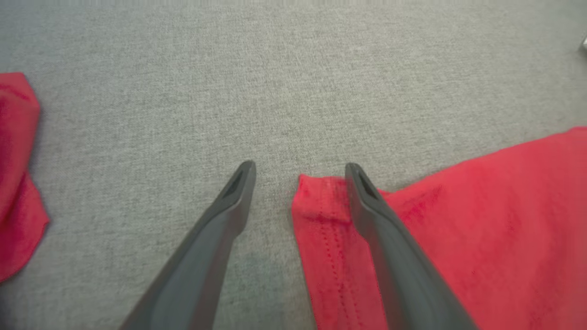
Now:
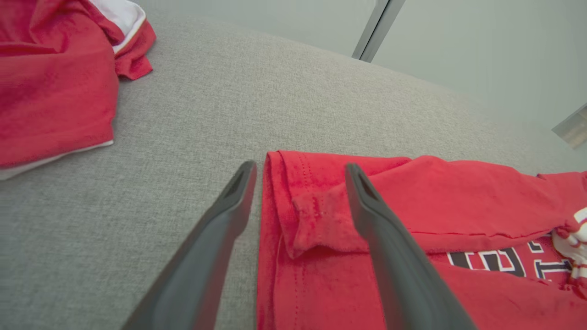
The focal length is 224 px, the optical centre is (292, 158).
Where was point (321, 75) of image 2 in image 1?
[370, 68]
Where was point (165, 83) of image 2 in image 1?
[82, 247]
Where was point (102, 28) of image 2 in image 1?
out of view
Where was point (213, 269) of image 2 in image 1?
on the gripper
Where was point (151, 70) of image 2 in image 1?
[47, 220]
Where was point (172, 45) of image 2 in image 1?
[73, 111]
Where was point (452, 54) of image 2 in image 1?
out of view
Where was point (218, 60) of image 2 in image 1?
[167, 119]
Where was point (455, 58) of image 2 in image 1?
out of view
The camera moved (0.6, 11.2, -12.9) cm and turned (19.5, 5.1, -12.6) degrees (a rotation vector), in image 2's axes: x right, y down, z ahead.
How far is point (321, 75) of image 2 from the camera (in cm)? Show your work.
Match in image 1: (370, 68)
Lens distortion: small
With the camera's turn undone = (370, 68) rotated by (-19.5, -5.1, 12.6) degrees = (352, 164)
Disparity in y = 164 − 75 = 89 px
Pixels from centre = 164 − 158 = 6 px
Depth = (focal length × move down − pixels from centre × move ahead) ÷ disparity = (224 × 11.2 − 6 × (-12.9)) ÷ 89 = (2508.8 − (-77.4)) ÷ 89 = 2586.2 ÷ 89 = 29.1 cm
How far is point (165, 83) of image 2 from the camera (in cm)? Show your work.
Match in image 1: (82, 247)
Lens distortion: too large to triangulate
Estimated depth ≈ 19.9 cm
